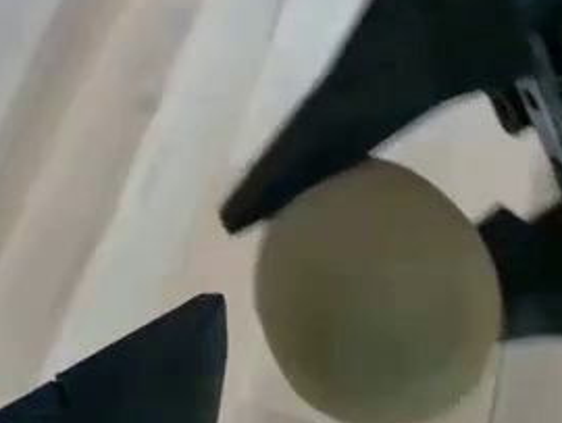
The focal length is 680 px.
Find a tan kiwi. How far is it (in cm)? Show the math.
Pixel: (377, 292)
Opposite edges: (321, 184), (435, 413)
Apparent span = √((435 - 321)² + (413 - 184)²) = 256 px
Real span ≈ 5.1 cm
Depth = focal length × real span / apparent span = 680 × 5.1 / 256 = 13.5 cm
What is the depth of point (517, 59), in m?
0.135
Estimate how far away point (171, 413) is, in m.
0.082
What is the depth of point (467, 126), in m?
0.418
